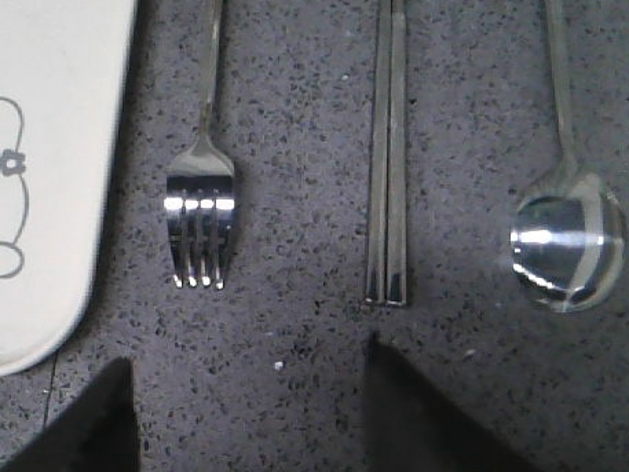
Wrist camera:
If the fork located at x=201, y=201 were pushed directly away from the spoon located at x=567, y=233, would it move to the left or right in the image?
left

To guide a person at the camera from the spoon located at x=567, y=233 to the fork located at x=201, y=201, do I say go left or right?
left

